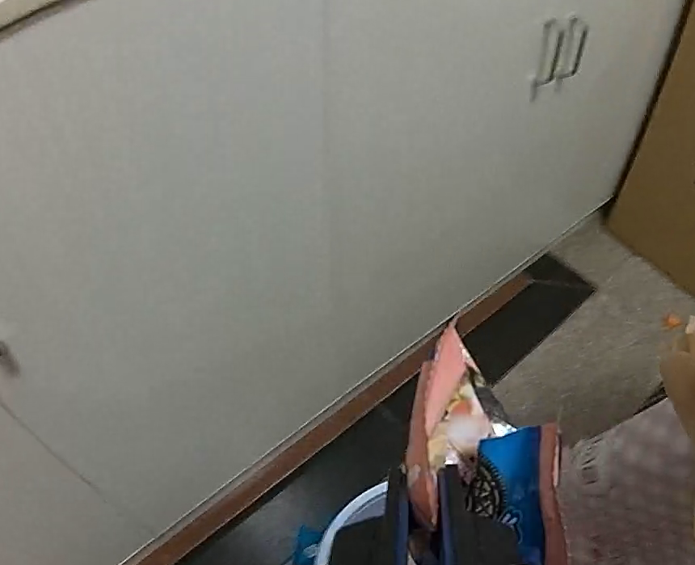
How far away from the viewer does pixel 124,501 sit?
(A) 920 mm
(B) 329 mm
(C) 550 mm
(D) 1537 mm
C
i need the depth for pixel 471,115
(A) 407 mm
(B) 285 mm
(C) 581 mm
C
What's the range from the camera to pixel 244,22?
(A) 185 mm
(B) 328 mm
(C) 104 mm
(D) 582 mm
B
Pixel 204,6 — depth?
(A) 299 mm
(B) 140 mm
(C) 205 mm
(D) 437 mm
A
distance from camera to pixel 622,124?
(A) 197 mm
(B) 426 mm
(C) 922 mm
C
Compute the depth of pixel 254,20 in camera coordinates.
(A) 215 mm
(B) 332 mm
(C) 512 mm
B
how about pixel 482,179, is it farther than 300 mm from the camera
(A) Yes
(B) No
A
